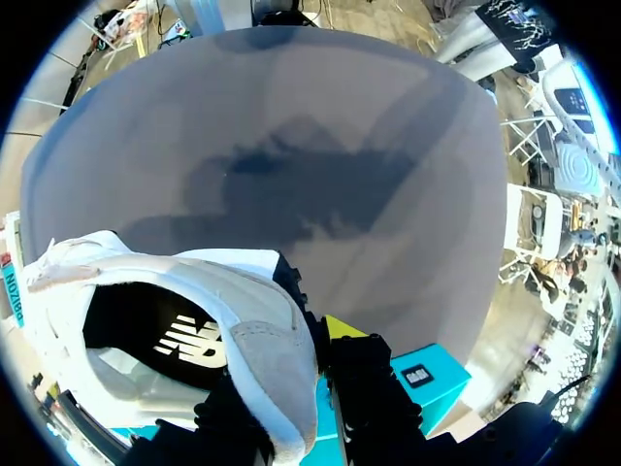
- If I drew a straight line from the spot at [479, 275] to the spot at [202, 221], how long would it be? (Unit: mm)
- 574mm
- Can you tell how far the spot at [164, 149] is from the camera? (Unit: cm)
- 22.4cm
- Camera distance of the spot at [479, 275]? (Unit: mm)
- 358mm
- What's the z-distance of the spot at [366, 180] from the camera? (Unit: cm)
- 27.7cm
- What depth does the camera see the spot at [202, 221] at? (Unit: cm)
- 25.4cm
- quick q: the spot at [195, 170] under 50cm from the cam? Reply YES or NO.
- YES
